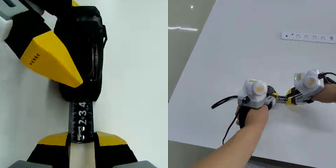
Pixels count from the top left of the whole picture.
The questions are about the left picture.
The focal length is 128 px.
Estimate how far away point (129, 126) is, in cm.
12.4
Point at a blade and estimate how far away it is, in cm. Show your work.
Pixel: (82, 116)
Opposite edges: (69, 121), (93, 121)
Size in the image = 93 - 69 = 24 px
True size ≈ 2.3 cm
Distance = focal length × true size / size in the image = 128 × 2.3 / 24 = 12.3 cm
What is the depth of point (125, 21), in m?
0.233
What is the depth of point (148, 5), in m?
0.280
